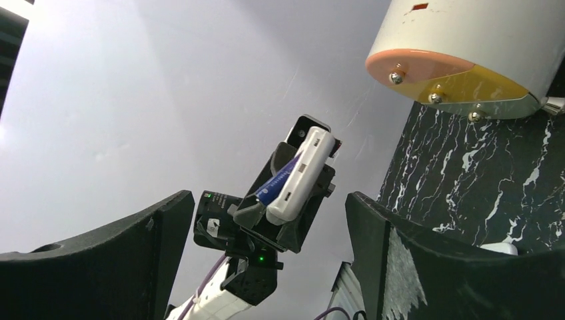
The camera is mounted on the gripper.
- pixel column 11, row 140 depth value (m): 0.678
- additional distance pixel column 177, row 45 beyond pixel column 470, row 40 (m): 0.370
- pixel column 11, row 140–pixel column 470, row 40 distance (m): 0.930
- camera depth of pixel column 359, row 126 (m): 0.776
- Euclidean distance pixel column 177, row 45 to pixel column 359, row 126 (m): 0.503
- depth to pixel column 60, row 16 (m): 0.656
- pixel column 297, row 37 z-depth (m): 0.725
